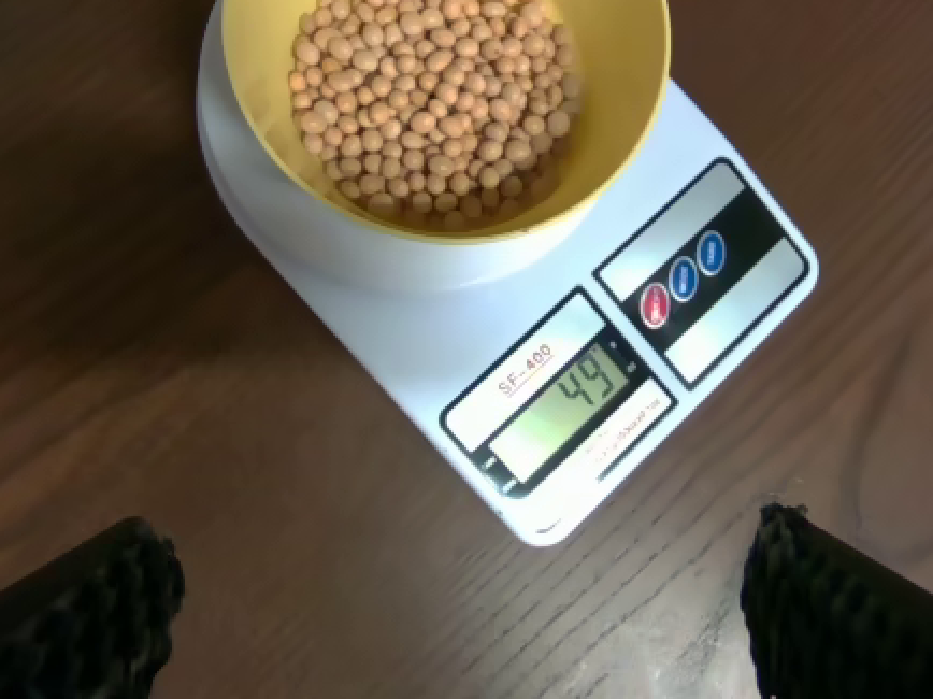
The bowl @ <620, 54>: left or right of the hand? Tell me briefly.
Right, I think.
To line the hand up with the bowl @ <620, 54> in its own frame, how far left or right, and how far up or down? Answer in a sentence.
Go 4.6 cm right and 5.0 cm up.
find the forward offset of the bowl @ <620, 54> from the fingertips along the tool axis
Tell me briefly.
14.8 cm from the fingertips.
